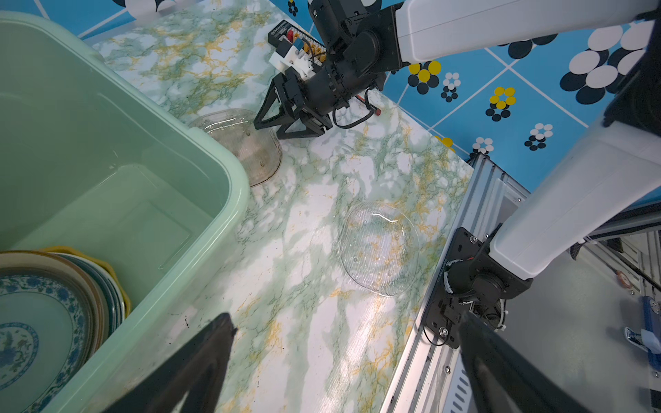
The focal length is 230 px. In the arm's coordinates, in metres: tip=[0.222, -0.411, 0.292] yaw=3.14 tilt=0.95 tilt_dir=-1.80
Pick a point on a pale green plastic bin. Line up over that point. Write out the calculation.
Pale green plastic bin: pixel (122, 185)
Where the gripper would land: (286, 315)
Error right in the picture ≈ -0.245 m
Error up in the picture ≈ 0.160 m
Picture right, in the arm's axes = (cos(yaw), sin(yaw)) = (cos(3.14), sin(3.14)) = (-1.000, 0.002)
Picture up, in the arm's axes = (-sin(yaw), cos(yaw)) = (-0.002, -1.000)
Move = error right · picture right + error up · picture up = -0.245 · (-1.000, 0.002) + 0.160 · (-0.002, -1.000) = (0.245, -0.160) m
New position = tip + move = (0.222, -0.411) + (0.245, -0.160) = (0.467, -0.571) m
Distance to move = √(0.245² + (-0.160)²) = 0.293 m
Lined up before the move (within 0.02 m)? 0.293 ≥ 0.02, so no
